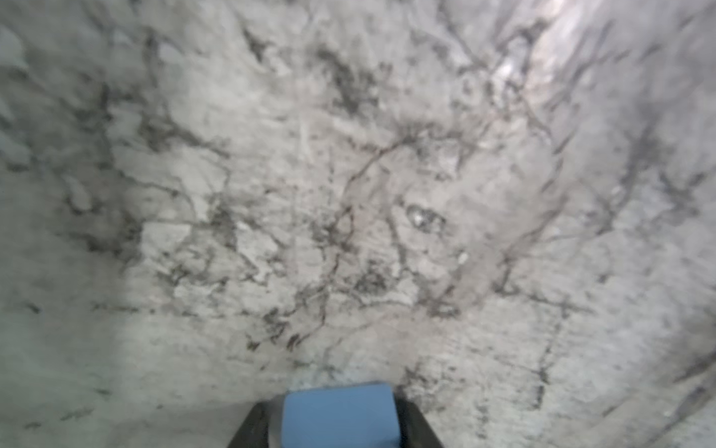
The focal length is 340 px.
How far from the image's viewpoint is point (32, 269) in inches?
2.46

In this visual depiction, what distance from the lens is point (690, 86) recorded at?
2.53 inches

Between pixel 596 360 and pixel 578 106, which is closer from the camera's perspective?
pixel 578 106

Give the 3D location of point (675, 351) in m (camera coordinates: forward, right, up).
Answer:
(0.097, 0.084, -0.032)

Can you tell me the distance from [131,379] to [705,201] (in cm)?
13.4

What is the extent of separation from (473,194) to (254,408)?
73 mm

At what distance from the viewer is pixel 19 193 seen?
2.20 inches

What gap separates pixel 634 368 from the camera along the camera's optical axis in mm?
99

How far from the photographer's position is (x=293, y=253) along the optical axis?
0.225 feet

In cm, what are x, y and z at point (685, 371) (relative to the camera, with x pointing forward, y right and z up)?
(10.2, 9.0, -3.8)

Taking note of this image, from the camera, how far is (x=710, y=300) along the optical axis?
0.09m

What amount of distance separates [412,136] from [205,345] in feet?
0.21

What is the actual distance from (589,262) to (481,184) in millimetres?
33

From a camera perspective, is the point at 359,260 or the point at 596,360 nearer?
the point at 359,260

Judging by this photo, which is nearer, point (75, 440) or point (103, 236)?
point (103, 236)

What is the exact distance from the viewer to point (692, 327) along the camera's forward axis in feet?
0.31

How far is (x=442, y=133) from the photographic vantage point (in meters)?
0.06

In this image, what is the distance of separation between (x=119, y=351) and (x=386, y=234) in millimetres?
67

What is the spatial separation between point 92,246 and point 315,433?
0.06 metres

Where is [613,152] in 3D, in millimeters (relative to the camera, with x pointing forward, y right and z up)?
(68, 48, 13)

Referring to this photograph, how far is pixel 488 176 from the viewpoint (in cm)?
6.7
